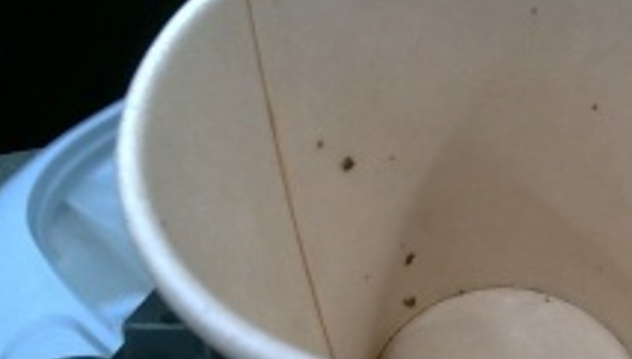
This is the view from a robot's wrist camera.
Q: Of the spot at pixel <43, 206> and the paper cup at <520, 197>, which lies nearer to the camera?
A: the paper cup at <520, 197>
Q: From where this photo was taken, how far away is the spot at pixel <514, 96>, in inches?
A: 4.3 in
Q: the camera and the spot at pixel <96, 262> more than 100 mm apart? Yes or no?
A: yes
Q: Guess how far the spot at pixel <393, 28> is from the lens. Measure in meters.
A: 0.097 m
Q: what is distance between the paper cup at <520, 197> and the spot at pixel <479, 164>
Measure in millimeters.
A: 13 mm
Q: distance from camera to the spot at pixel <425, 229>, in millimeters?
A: 140 mm
